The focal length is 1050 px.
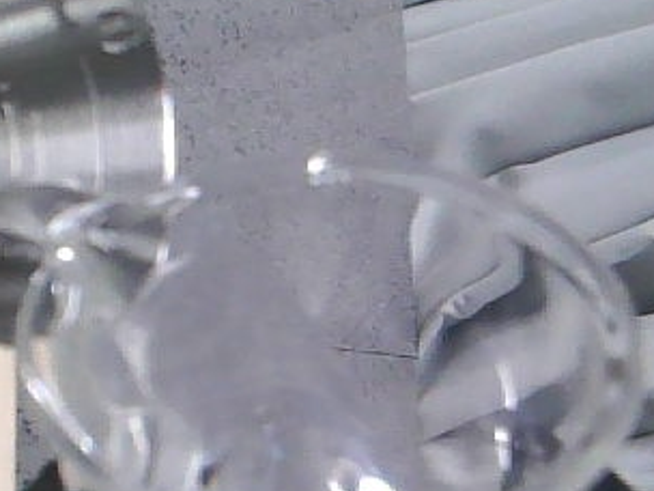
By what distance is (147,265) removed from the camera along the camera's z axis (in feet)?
0.327

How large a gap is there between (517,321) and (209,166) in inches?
11.40

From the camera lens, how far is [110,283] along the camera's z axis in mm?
98

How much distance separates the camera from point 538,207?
543mm

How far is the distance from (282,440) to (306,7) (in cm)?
41.0

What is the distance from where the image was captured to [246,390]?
10.5cm

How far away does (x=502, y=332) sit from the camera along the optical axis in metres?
0.122

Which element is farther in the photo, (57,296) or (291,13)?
(291,13)

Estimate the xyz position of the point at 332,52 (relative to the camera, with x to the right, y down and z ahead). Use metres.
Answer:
(0.003, -0.094, 0.512)

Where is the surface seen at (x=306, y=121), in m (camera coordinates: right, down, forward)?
(-0.009, -0.057, 0.479)

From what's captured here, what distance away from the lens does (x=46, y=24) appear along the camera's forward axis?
112 millimetres

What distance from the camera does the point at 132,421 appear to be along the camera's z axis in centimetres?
9.3

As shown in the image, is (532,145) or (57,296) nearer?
(57,296)

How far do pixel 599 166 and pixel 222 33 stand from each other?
21.7 centimetres

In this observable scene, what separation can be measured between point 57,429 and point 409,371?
1.71 inches

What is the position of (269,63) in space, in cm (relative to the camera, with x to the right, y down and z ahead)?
(-2.5, -7.9, 45.5)

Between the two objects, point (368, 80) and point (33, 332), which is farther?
point (368, 80)

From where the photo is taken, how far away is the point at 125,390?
92 mm

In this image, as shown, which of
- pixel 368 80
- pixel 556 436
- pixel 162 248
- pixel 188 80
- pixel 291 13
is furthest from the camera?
pixel 368 80

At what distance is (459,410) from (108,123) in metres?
0.050

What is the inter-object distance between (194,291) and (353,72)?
1.453ft

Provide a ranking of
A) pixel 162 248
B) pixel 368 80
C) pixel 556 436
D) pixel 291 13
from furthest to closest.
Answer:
pixel 368 80, pixel 291 13, pixel 556 436, pixel 162 248

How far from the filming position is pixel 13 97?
114 mm
